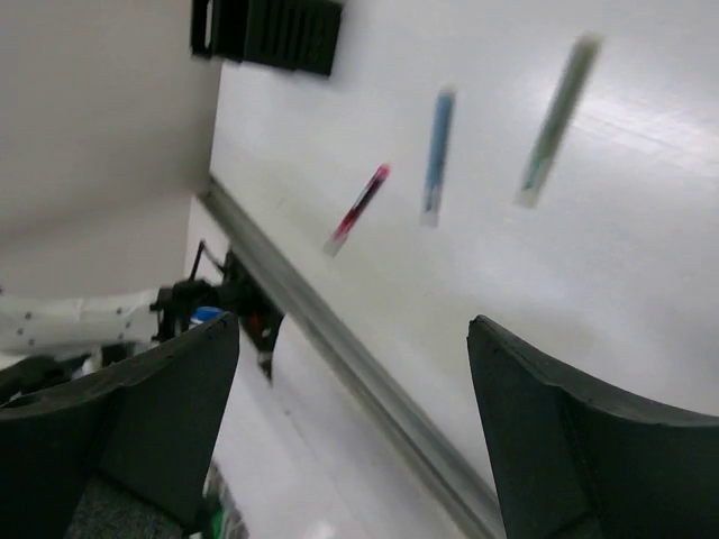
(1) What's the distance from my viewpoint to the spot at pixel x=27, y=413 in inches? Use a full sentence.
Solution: From the lens, the spot at pixel x=27, y=413 is about 2.6 in away.
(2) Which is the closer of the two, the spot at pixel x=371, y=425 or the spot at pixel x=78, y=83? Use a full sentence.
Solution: Out of the spot at pixel x=371, y=425 and the spot at pixel x=78, y=83, closest to the camera is the spot at pixel x=371, y=425.
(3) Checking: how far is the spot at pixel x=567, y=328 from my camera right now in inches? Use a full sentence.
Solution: The scene depth at the spot at pixel x=567, y=328 is 12.5 in.
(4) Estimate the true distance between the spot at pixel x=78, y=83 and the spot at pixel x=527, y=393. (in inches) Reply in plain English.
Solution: Straight-line distance, the spot at pixel x=78, y=83 to the spot at pixel x=527, y=393: 32.3 in.
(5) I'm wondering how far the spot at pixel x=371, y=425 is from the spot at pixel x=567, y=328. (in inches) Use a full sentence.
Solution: A straight line from the spot at pixel x=567, y=328 to the spot at pixel x=371, y=425 would be 10.5 in long.
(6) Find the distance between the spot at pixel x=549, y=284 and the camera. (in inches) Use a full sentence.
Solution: From the lens, the spot at pixel x=549, y=284 is about 12.8 in away.
